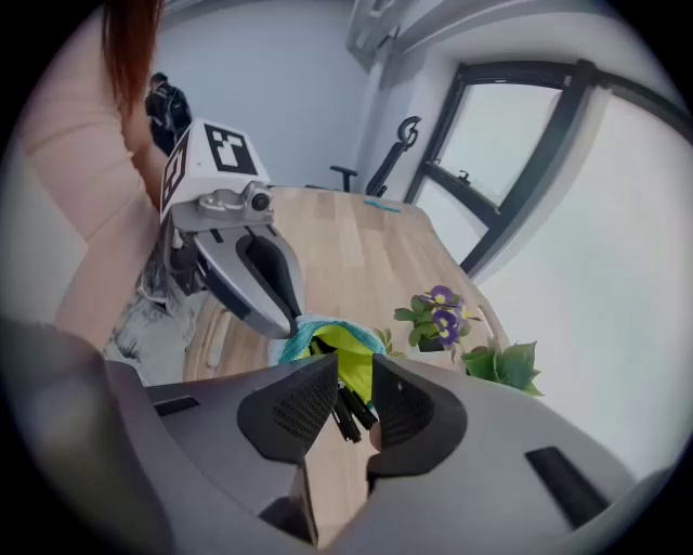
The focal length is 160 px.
[request] How far into the scene is point (427, 252), counting from the camera?
[reply] 56.0cm.
[request] Estimate the distance between the camera and point (292, 171).
[reply] 164.7cm.
[request] Am I right that point (258, 352) is closer to the camera than point (328, 204), or not? Return a boolean.
[reply] True
[request] distance from camera to point (418, 179)?
[reply] 126.8cm.
[request] How far away from the viewer does point (392, 327) sit?
[reply] 33.5cm.
[request] how far apart point (292, 171) and point (218, 319)
[reply] 194.8cm.
[request] Is the gap between the camera and point (218, 319) smaller than 14cm? Return a boolean.
[reply] False
